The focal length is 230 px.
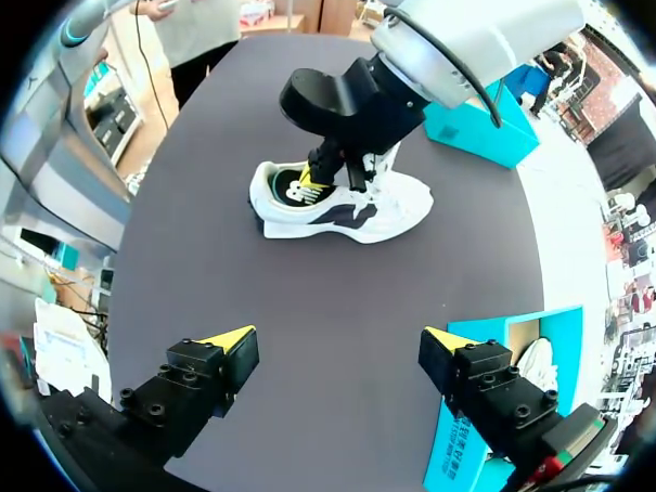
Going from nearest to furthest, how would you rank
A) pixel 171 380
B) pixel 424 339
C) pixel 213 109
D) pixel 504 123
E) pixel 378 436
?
pixel 171 380, pixel 424 339, pixel 378 436, pixel 504 123, pixel 213 109

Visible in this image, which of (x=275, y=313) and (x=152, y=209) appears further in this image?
(x=152, y=209)

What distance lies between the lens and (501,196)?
1.440 feet

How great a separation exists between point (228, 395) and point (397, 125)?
21.7cm

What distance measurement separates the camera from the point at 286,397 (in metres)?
0.286

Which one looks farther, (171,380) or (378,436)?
(378,436)

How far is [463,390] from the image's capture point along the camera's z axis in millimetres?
60

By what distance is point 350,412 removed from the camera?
28.5cm

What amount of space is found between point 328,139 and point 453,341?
0.225 m

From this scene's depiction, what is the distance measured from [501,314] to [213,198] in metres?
0.603

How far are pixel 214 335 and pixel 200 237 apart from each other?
0.536 feet

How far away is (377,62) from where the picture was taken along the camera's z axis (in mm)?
136

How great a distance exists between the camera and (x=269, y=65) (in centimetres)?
52.1

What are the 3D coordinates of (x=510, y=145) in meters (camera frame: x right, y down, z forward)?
(0.455, -0.257, 0.398)

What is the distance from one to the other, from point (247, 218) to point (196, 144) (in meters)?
0.240

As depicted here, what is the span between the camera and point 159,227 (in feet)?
1.138

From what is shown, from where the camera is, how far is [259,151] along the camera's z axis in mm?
410

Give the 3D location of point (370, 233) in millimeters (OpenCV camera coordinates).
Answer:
(65, -19, 347)

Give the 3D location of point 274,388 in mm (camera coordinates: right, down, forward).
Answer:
(-83, 213, 289)

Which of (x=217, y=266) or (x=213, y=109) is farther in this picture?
(x=213, y=109)

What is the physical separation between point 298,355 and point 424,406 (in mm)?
233

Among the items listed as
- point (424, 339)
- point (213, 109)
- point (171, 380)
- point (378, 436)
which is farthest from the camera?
point (213, 109)

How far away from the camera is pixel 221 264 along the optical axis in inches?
13.33
